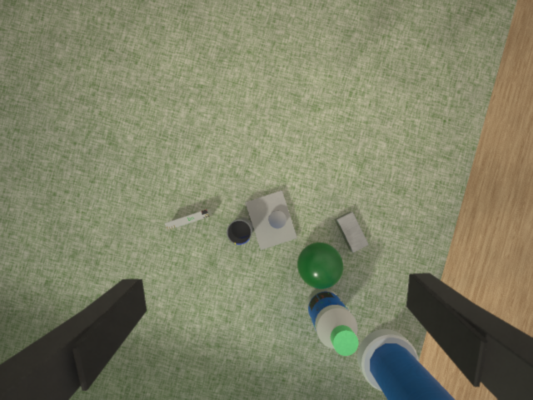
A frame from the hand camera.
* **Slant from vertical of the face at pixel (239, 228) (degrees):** 90
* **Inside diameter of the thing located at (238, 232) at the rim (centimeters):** 3.3
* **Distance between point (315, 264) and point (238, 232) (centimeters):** 13.0
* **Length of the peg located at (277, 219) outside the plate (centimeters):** 1.1
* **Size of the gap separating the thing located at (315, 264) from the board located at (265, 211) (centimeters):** 1.9
